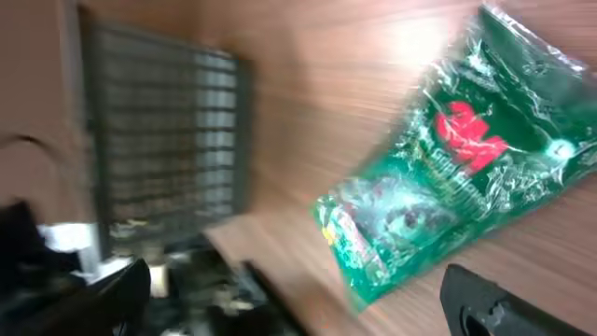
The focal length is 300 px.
1. Forward distance along the gripper's axis, fingertips to the green packet?
About 15.1 centimeters
2. Lateral offset direction of the green packet relative to the TCP: left or right?
Right
